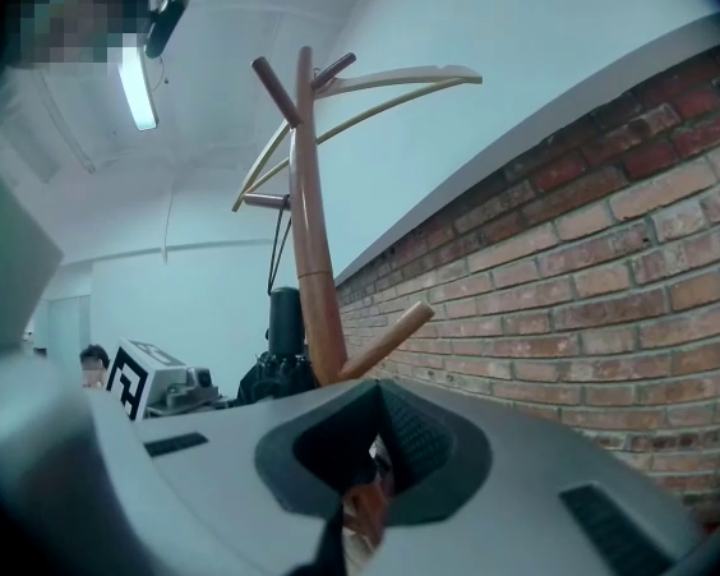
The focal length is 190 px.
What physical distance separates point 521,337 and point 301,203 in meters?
0.512

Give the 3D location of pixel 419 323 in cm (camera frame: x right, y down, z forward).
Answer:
(4.1, 2.5, 13.0)

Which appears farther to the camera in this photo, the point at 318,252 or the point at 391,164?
the point at 391,164

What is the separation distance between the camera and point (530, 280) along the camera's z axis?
333mm

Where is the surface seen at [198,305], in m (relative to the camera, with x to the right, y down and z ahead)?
(-1.533, 0.173, 1.561)

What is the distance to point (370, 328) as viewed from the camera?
1078 millimetres

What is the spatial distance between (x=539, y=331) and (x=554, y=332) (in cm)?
3.5

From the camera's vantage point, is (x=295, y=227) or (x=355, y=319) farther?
(x=355, y=319)

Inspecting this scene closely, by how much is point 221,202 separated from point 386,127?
210.7 cm

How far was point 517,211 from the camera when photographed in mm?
337

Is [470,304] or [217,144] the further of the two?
[217,144]

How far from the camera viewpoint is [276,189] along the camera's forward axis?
209.0 cm

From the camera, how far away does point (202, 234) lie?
1.680m

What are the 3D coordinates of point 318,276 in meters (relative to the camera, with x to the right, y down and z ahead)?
(-0.036, -0.010, 0.166)

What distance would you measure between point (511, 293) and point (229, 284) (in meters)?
2.118

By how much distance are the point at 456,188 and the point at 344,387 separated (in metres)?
0.476

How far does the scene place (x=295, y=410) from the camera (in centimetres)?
6.5

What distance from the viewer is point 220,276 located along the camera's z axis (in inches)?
66.86

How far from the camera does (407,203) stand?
0.483 m

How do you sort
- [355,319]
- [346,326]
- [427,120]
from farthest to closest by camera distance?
[346,326] → [355,319] → [427,120]

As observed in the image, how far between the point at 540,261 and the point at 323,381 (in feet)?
1.508

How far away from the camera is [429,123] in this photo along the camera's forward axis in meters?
0.366

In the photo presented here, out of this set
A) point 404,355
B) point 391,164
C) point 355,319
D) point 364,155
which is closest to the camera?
point 391,164
